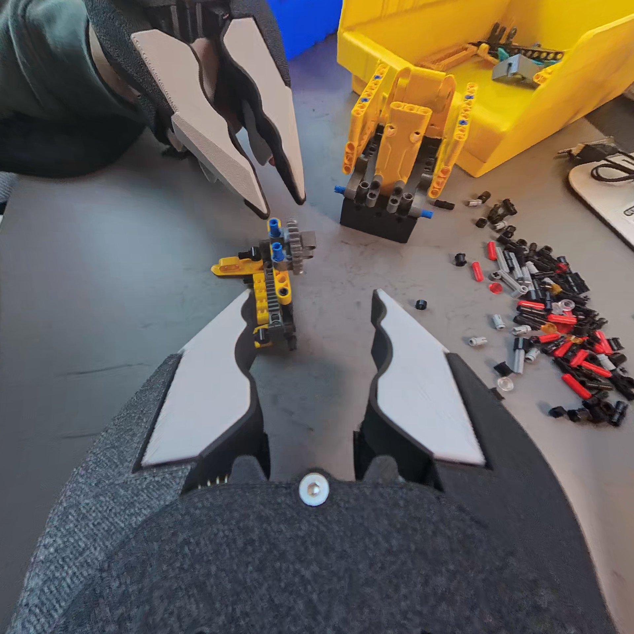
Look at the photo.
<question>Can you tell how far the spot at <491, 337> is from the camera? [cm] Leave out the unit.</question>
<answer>18.1</answer>
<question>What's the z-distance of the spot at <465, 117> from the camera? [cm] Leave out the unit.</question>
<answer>16.6</answer>
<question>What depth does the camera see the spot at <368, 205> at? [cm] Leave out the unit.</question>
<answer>19.5</answer>
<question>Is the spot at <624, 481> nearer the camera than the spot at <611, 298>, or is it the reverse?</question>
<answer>spot at <624, 481></answer>
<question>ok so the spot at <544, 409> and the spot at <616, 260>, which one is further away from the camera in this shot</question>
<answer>spot at <616, 260></answer>
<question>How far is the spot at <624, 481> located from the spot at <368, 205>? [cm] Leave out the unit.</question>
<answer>22.1</answer>
